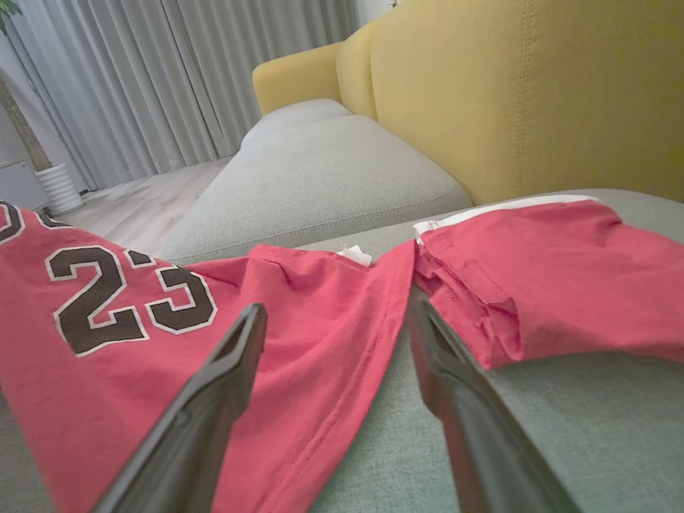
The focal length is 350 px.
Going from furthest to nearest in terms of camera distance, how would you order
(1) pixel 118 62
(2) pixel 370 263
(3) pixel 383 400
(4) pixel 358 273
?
(1) pixel 118 62
(2) pixel 370 263
(4) pixel 358 273
(3) pixel 383 400

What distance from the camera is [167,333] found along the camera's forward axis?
0.719 feet

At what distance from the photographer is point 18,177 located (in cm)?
229.9

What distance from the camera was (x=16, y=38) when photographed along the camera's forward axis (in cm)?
292.4

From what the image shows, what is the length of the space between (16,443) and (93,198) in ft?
11.96

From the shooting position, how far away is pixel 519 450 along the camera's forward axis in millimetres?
59

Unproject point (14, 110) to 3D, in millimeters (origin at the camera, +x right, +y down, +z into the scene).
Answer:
(-2453, -1104, 2551)

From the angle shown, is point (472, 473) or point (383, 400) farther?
point (383, 400)

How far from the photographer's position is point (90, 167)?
11.206 feet

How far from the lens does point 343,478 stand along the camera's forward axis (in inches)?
5.89

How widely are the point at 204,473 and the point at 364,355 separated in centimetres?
13.8

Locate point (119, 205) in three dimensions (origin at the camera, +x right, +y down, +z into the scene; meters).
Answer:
(-1.694, -0.388, 2.637)

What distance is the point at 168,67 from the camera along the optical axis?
3.17 m

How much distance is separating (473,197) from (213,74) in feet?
10.93

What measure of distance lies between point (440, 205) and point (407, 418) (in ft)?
1.46

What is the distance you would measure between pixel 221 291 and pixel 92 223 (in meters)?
2.62

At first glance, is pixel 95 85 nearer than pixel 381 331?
No

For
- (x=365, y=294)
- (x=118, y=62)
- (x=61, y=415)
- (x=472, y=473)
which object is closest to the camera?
(x=472, y=473)

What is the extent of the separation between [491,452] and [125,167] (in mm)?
4142

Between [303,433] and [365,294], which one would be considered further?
[365,294]

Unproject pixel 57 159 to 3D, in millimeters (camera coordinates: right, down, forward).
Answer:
(-2630, -896, 3176)

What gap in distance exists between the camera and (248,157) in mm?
1030

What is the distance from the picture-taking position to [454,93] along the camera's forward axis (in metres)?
0.64
